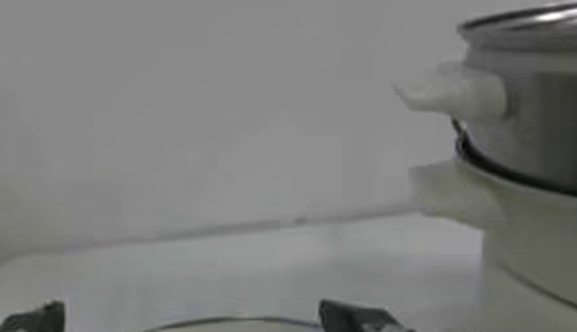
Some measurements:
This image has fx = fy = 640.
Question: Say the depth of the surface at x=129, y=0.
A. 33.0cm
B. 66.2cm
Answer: B.

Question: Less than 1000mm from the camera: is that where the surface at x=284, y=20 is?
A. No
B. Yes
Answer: B.

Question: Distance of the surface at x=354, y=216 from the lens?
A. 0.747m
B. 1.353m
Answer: A.

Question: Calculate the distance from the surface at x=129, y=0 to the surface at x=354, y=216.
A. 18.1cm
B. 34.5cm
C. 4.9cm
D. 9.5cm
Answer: B.

